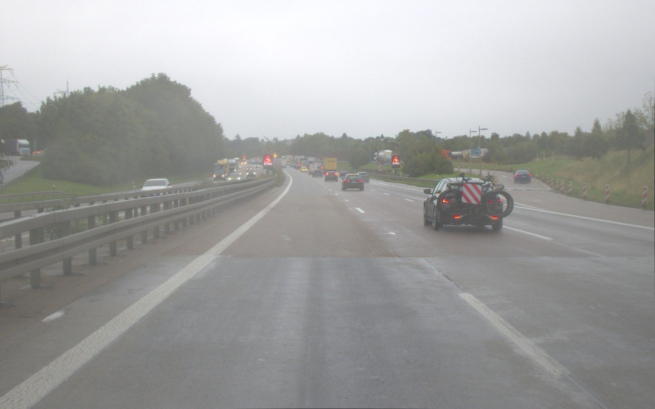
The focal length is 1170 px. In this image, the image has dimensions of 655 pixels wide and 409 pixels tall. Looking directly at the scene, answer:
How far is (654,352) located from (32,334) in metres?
5.57

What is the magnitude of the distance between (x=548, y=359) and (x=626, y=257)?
11.1m

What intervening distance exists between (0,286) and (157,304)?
3036 mm

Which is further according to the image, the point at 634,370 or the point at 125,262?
the point at 125,262

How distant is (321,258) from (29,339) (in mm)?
8975

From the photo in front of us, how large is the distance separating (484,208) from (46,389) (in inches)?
859

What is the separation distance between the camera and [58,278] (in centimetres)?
1612

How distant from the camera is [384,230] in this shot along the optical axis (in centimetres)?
2790

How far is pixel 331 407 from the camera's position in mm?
7421

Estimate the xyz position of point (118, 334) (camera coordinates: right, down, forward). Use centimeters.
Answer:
(-185, 120, 1047)

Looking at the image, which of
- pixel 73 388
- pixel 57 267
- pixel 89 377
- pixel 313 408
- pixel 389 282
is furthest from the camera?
pixel 57 267

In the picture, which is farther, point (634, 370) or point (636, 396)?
point (634, 370)

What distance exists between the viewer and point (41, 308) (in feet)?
42.7

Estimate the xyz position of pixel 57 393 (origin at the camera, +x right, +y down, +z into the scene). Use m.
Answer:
(-1.82, 1.30, 7.94)

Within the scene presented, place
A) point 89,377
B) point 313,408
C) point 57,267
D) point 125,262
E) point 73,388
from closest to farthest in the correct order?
point 313,408, point 73,388, point 89,377, point 57,267, point 125,262

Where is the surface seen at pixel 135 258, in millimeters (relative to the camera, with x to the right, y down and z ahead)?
(-3141, 954, 19312)

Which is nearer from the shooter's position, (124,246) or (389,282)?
(389,282)

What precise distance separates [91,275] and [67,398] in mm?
8888

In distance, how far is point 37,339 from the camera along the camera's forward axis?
34.1 ft

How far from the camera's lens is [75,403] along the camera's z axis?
7591 millimetres

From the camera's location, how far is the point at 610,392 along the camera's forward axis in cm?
783

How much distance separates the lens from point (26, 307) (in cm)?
1305

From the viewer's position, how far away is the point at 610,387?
8059 mm
